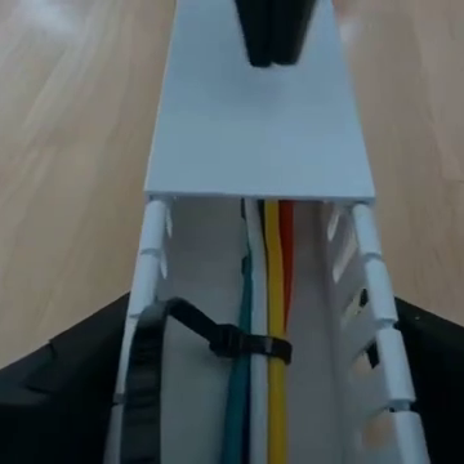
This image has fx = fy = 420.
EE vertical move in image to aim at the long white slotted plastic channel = Up.
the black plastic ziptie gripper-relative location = 0.6 cm to the left / 0.7 cm down / 0.5 cm back.
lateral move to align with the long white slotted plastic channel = 2.1 cm to the right.
